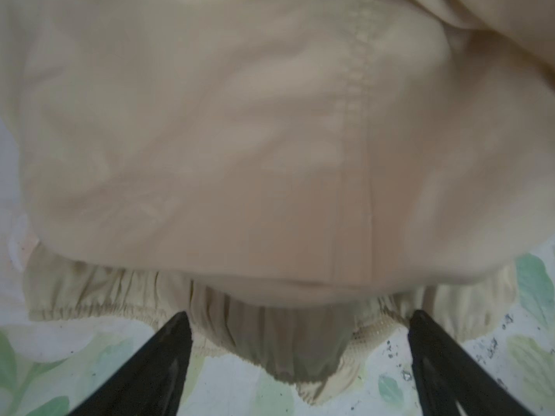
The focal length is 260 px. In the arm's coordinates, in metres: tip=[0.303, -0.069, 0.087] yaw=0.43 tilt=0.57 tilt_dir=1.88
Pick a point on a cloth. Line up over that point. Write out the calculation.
Cloth: at (307, 134)
Going straight down, the gripper lands at: (299, 330)
Offset right in the picture ~ 0.002 m
Offset up in the picture ~ 0.065 m
Picture right, in the arm's axes = (cos(yaw), sin(yaw)) = (cos(0.43), sin(0.43)) = (0.909, 0.417)
Picture up, in the arm's axes = (-sin(yaw), cos(yaw)) = (-0.417, 0.909)
Move = offset right * picture right + offset up * picture up = 0.002 * (0.909, 0.417) + 0.065 * (-0.417, 0.909) = (-0.025, 0.060) m
Target = tip + move = (0.303, -0.069) + (-0.025, 0.060) = (0.278, -0.009) m
Distance to move = sqrt((-0.025)**2 + 0.060**2) = 0.065 m
Already lined up (within 0.02 m)? 0.065 >= 0.02, so no
